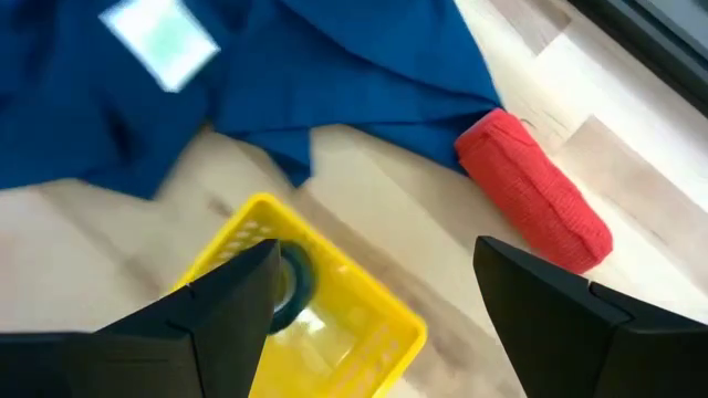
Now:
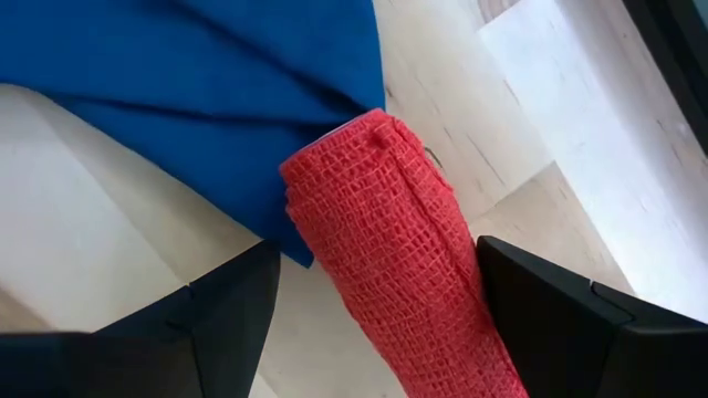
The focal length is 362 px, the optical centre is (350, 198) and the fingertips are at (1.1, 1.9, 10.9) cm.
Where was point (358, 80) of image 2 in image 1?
[486, 90]
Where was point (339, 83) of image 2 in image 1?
[478, 93]
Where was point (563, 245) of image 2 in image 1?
[611, 154]
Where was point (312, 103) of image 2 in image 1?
[467, 105]
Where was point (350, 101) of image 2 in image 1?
[485, 99]
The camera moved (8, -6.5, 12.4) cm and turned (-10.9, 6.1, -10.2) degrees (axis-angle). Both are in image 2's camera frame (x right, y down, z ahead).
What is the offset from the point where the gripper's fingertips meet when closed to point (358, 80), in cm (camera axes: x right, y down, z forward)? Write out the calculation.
Match in image 1: (486, 90)
Lens distortion: small
With the camera's turn undone = (486, 90) rotated by (10.9, -6.1, 10.2) degrees = (475, 40)
Disparity in x = 475 − 358 = 117 px
Pixels from centre = 475 − 350 = 125 px
Depth = (focal length × move right − pixels from centre × move ahead) / disparity = (362 × 8 − 125 × 12.4) / 117 = (2896 − 1550) / 117 = 1346 / 117 = 11.5 cm
Right of the camera = (x − centre x) × depth / focal length = (358 − 350) × 11.5 / 362 = 0.3 cm
Down from the camera = (y − centre y) × depth / focal length = (80 − 198) × 11.5 / 362 = -3.7 cm
From the fingertips = (right, down, depth) − fingertips = (0.3, -3.7, 11.5) − (1.1, 1.9, 10.9) = (-0.8, -5.6, 0.6) cm
Is that point where the fingertips would close? no
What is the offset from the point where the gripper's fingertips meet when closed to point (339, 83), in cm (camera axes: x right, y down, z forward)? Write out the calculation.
Match in image 1: (478, 93)
Lens distortion: small
With the camera's turn undone = (478, 93) rotated by (10.9, -6.1, 10.2) degrees = (467, 41)
Disparity in x = 467 − 339 = 128 px
Pixels from centre = 467 − 350 = 117 px
Depth = (focal length × move right − pixels from centre × move ahead) / disparity = (362 × 8 − 117 × 12.4) / 128 = (2896 − 1450.8) / 128 = 1445.2 / 128 = 11.3 cm
Right of the camera = (x − centre x) × depth / focal length = (339 − 350) × 11.3 / 362 = -0.3 cm
Down from the camera = (y − centre y) × depth / focal length = (83 − 198) × 11.3 / 362 = -3.6 cm
From the fingertips = (right, down, depth) − fingertips = (-0.3, -3.6, 11.3) − (1.1, 1.9, 10.9) = (-1.4, -5.5, 0.4) cm
Is that point where the fingertips would close? no
